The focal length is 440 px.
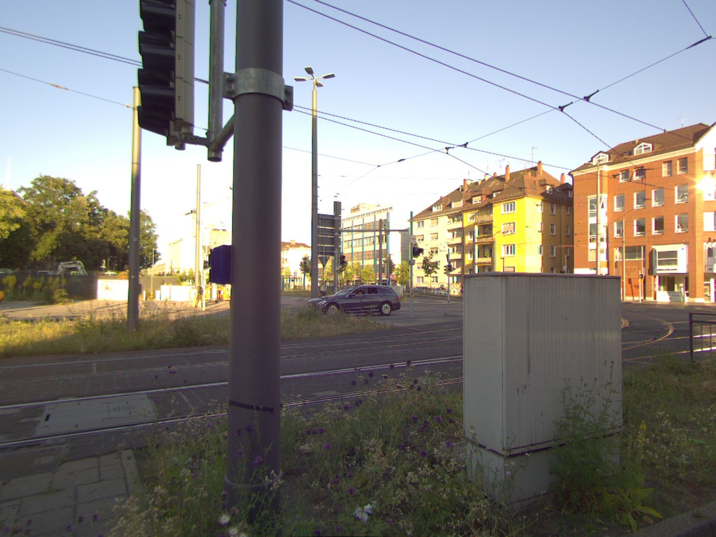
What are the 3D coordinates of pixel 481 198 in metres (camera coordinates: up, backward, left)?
(11.88, -78.52, -21.64)

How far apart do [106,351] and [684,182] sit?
61044 mm

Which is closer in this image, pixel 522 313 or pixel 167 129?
pixel 522 313

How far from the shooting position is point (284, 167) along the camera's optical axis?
90.8 inches

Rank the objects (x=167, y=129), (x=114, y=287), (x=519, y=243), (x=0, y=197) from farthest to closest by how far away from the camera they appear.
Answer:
(x=519, y=243) → (x=0, y=197) → (x=114, y=287) → (x=167, y=129)

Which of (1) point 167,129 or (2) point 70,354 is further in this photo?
(2) point 70,354

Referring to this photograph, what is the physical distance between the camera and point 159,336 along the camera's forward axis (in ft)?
32.9

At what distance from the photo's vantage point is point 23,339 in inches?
369

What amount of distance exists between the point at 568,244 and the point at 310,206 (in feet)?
193

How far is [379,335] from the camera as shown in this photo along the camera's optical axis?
11842 millimetres

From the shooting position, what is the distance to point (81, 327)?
1071 cm

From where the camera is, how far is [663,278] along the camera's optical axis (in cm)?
6460

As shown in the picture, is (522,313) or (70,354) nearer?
(522,313)

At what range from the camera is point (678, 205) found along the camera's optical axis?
170ft

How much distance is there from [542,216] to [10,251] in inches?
3212

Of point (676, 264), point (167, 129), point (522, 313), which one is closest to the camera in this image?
point (522, 313)

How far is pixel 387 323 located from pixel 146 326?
7525 mm

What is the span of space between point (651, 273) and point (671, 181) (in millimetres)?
10491

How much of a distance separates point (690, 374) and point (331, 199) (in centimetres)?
2551

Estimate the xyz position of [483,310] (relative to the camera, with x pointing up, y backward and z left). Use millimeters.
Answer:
(-258, -2823, -789)

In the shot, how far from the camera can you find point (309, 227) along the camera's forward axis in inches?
1087

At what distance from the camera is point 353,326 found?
1388cm

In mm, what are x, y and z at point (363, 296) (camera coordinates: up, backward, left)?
(-1271, -20729, -239)
